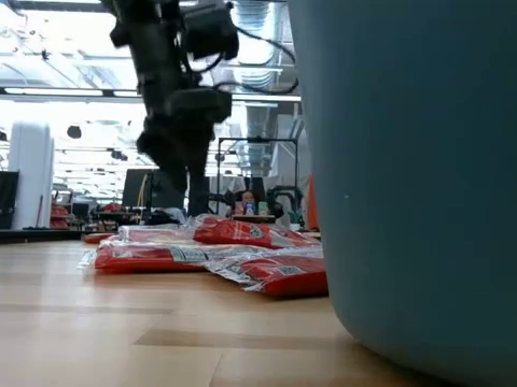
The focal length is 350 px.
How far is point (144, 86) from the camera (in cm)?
42.6
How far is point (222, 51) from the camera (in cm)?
45.6
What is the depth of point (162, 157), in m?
0.46
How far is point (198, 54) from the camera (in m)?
0.45
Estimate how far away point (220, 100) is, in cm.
37.6
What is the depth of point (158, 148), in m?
0.46
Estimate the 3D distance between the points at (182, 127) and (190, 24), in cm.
13.9
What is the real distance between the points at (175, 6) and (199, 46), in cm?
5.3
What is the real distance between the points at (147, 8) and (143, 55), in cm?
6.3
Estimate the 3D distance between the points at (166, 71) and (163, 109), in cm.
4.7
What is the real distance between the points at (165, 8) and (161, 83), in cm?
9.3
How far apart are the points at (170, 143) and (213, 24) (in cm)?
16.1
